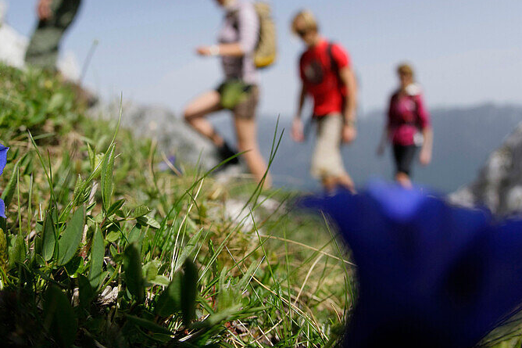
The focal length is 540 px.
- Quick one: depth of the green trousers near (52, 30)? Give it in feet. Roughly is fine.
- Looks like 12 feet.
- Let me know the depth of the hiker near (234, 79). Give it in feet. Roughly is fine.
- Roughly 12 feet.
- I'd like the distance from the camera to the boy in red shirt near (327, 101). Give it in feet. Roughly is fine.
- Approximately 13 feet.
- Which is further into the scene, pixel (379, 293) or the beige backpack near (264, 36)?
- I think the beige backpack near (264, 36).
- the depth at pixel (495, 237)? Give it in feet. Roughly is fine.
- Approximately 3 feet.
